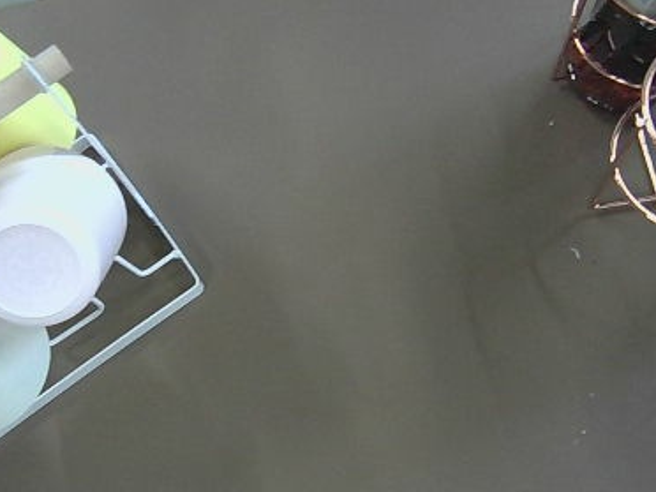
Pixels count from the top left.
The range from the camera to the surface at [649, 168] is 50.5 centimetres.
From the viewpoint of this photo, the surface at [491, 286] is 48.8 centimetres away.
The surface at [283, 99] sits 53.6 centimetres from the camera.
The image puts the surface at [644, 27] at a depth of 42.5 centimetres.
The segment joining the surface at [644, 27] and the surface at [491, 286] has a length of 16.1 centimetres.
Measured from the camera, the surface at [201, 281] is 49.9 centimetres away.
The real-world distance between the surface at [649, 168] and the surface at [201, 281] is approximately 27.9 centimetres.
The surface at [459, 401] lies at roughly 46.7 centimetres from the camera.
